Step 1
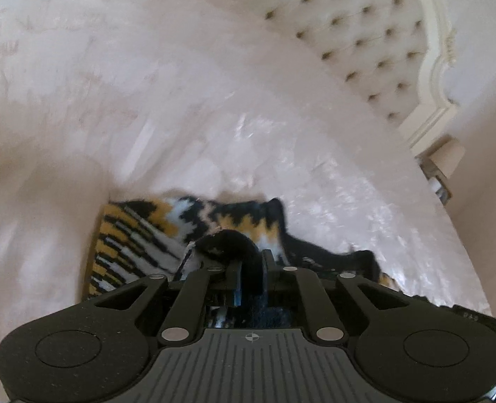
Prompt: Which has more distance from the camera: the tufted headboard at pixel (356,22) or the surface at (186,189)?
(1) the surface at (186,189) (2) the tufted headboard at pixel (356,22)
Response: 2

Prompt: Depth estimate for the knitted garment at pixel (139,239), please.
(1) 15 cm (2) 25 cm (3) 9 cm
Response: 1

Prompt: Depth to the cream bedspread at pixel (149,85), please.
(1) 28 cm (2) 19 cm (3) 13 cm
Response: 1

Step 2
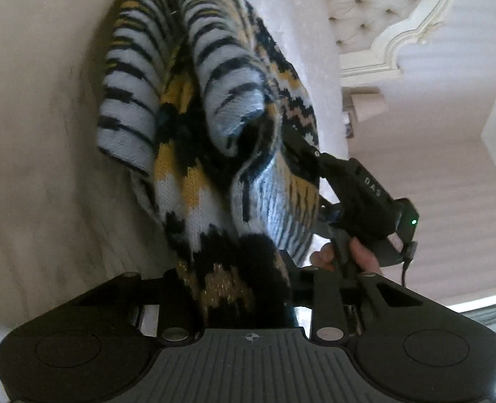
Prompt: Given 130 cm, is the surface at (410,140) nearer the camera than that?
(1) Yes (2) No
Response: 2

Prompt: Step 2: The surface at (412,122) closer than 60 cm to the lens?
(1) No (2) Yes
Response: 1

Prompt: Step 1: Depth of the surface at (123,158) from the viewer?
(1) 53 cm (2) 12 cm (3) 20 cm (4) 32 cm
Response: 3

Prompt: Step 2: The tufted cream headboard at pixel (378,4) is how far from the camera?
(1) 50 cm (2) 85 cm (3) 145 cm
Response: 2

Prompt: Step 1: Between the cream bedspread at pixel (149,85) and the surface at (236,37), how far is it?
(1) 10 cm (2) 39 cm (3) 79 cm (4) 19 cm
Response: 2

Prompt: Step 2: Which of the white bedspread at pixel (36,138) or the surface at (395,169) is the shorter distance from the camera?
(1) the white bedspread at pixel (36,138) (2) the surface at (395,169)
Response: 1

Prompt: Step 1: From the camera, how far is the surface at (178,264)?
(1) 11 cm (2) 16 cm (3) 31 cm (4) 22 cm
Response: 2

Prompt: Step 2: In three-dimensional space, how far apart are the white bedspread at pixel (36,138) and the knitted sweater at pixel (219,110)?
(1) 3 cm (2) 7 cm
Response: 2

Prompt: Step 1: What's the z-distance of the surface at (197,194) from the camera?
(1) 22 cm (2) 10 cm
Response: 1

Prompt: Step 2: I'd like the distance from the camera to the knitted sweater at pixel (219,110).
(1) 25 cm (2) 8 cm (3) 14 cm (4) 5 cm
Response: 2

